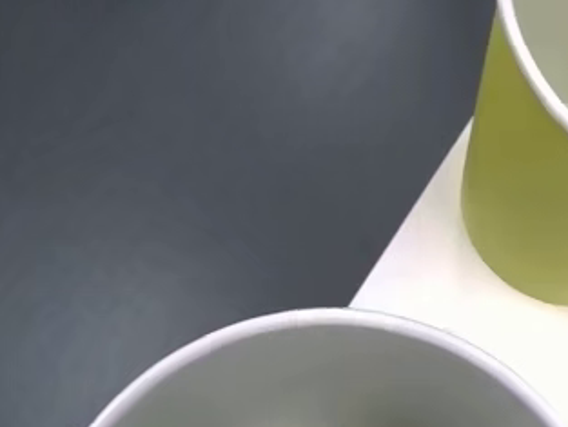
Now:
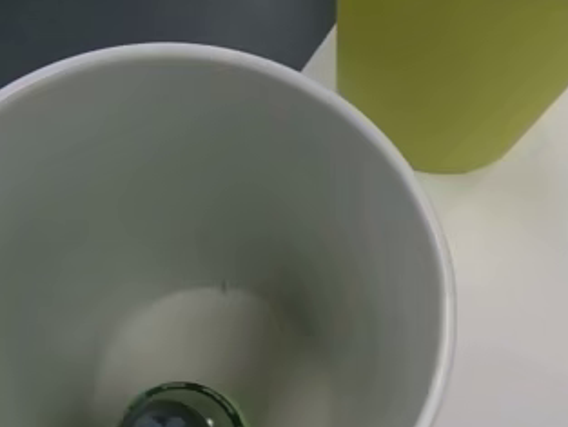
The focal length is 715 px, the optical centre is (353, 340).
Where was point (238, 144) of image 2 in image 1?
[385, 369]
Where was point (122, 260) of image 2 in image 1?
out of view
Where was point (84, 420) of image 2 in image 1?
out of view
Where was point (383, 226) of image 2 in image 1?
out of view
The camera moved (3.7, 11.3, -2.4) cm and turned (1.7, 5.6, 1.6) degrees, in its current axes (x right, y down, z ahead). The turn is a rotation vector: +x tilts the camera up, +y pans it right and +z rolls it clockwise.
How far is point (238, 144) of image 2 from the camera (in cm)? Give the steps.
Same point in image 1: (385, 369)
Lens distortion: small
Without the rotation = (385, 369) rotated by (-1.7, -5.6, -1.6) degrees = (316, 390)
Disparity in y = 390 - 144 = 246 px
Pixels from centre = 390 - 340 = 50 px
Depth = (focal length * move down - pixels from centre * move ahead) / disparity = (715 * 11.3 - 50 * (-2.4)) / 246 = (8079.5 - (-120)) / 246 = 8199.5 / 246 = 33.3 cm
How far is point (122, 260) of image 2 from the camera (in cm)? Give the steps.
Same point in image 1: out of view, so can't triangulate
Depth by eye: about 41.9 cm
